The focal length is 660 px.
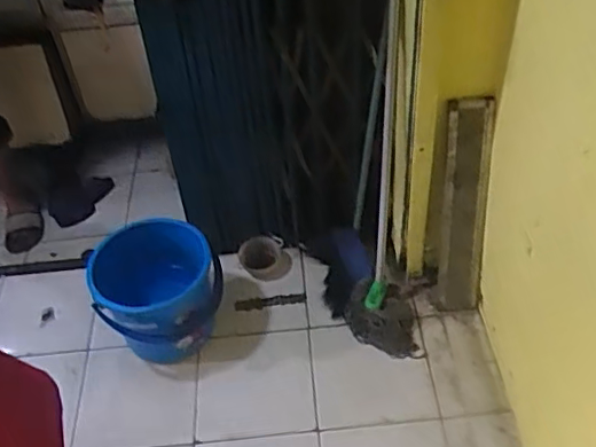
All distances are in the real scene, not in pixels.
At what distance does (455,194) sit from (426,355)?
41.2 cm

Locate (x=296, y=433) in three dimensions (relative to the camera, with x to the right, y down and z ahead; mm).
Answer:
(-4, 488, 1539)

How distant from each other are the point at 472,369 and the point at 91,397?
3.129 feet

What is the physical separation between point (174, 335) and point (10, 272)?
2.096ft

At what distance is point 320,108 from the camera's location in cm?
156.5

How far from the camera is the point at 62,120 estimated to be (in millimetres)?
2021

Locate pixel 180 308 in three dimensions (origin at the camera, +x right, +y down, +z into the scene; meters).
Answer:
(-0.270, 0.196, 1.529)

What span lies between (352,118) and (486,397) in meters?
0.744

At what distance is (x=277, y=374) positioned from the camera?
64.20 inches

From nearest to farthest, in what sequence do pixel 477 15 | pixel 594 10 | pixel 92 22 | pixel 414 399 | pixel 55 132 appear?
1. pixel 594 10
2. pixel 477 15
3. pixel 414 399
4. pixel 92 22
5. pixel 55 132

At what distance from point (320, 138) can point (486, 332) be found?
24.90 inches

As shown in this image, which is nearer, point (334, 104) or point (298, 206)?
point (334, 104)

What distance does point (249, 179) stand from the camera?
72.74 inches

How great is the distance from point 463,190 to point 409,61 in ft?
1.141

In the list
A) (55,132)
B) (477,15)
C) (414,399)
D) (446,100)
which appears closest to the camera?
(477,15)

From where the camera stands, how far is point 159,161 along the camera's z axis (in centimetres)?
200.2

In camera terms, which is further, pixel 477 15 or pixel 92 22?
pixel 92 22

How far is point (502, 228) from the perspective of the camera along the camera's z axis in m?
1.600

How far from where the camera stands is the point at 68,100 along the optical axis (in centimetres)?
202.3

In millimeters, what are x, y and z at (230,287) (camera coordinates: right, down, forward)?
(-183, 173, 1811)

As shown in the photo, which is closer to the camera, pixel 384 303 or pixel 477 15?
pixel 477 15

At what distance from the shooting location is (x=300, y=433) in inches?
60.46

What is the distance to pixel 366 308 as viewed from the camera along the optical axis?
5.533ft
